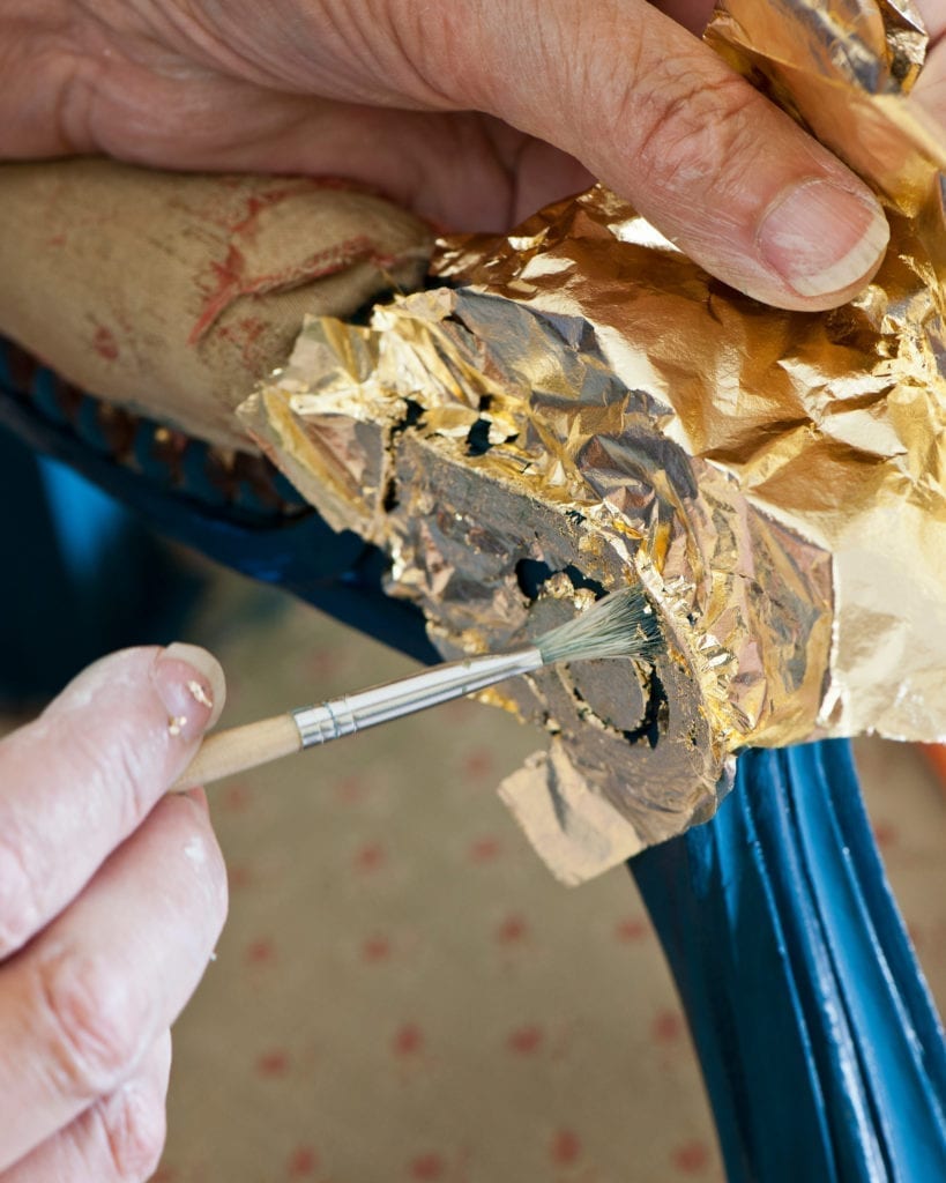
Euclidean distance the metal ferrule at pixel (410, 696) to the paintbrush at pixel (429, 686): 0.3 centimetres
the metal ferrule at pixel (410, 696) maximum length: 3.1 centimetres
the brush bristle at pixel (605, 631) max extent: 1.5 centimetres
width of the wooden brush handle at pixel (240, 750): 0.5 centimetres
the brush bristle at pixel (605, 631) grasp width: 0.7 centimetres
